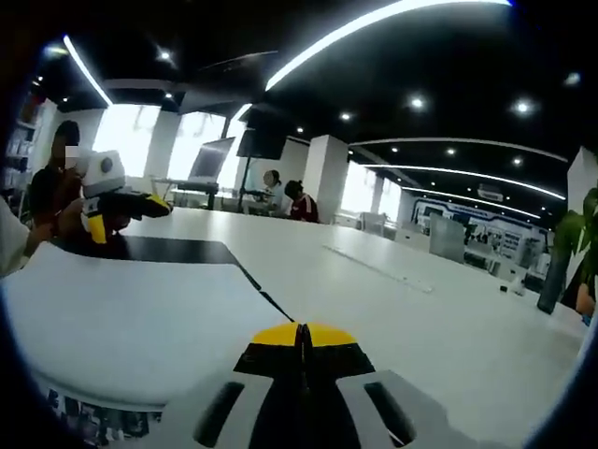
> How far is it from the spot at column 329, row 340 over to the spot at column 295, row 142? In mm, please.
5292 mm
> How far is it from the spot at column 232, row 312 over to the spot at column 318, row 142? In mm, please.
4838 mm
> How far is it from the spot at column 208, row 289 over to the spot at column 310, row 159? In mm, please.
4797 mm
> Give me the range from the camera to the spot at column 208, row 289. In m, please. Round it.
0.17 m
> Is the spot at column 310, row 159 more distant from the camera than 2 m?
yes
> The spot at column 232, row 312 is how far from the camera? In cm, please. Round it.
15 cm
